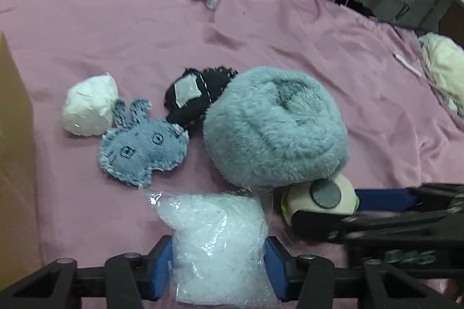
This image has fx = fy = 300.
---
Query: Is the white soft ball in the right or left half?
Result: left
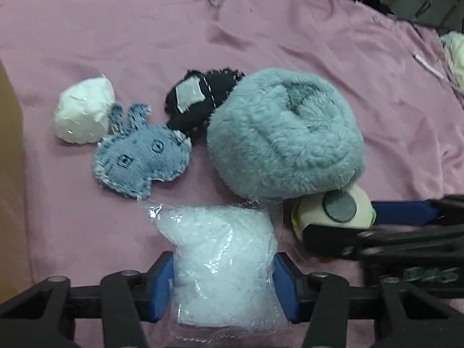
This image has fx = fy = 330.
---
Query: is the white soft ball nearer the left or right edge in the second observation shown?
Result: left
